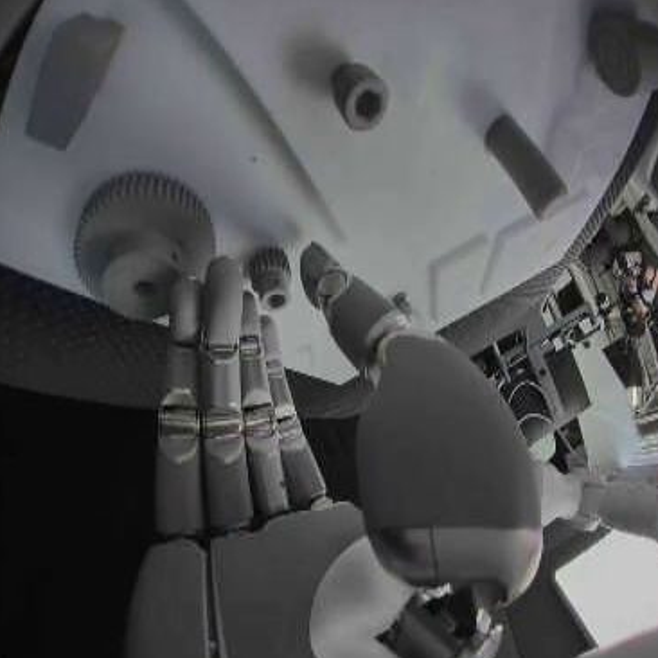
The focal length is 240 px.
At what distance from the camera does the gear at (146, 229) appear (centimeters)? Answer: I'd estimate 6.7 cm.
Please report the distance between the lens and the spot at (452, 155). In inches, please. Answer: Somewhere near 3.5 in.
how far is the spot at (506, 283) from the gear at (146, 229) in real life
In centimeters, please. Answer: Roughly 34.2 cm in a straight line.
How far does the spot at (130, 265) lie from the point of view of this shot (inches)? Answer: The depth is 2.8 in.
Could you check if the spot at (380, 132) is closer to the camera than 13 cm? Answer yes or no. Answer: yes
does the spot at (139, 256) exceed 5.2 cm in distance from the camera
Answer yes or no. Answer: yes
